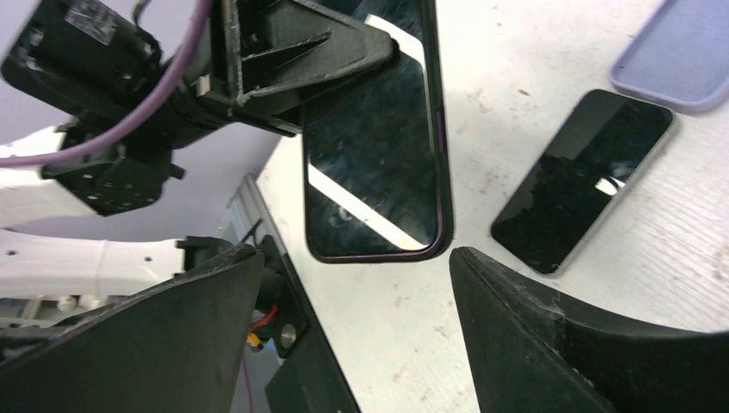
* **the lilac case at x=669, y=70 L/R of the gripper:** right
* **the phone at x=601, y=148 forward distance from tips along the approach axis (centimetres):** 13.0
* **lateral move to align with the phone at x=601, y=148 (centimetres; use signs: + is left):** -18.4
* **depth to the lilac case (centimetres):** 26.5
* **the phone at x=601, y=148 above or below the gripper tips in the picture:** above
